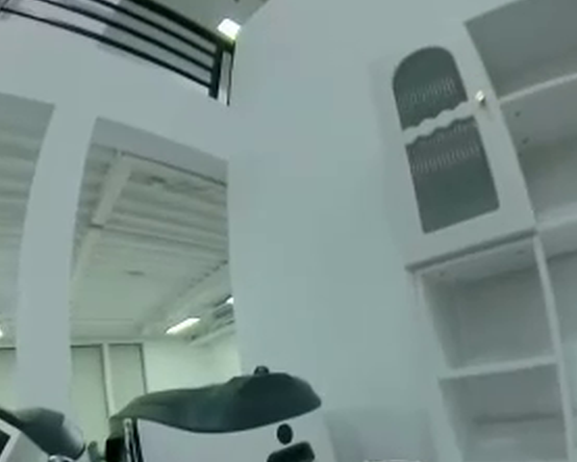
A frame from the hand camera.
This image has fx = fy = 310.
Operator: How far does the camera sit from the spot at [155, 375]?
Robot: 226.8 inches.
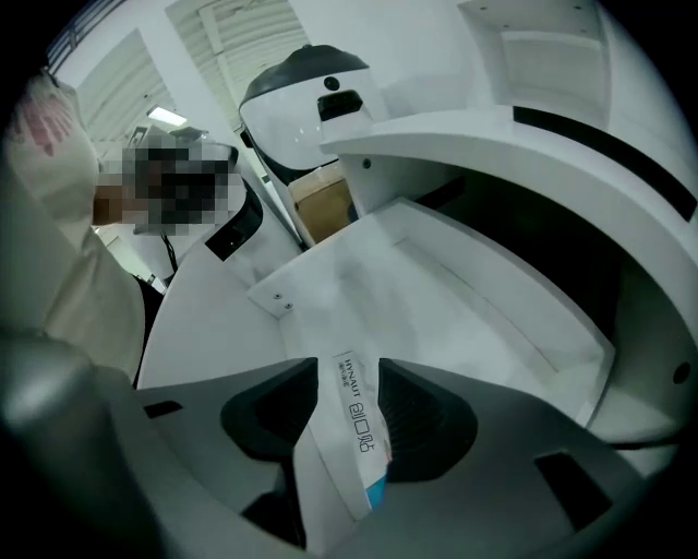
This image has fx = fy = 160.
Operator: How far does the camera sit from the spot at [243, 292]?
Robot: 9.4 inches.
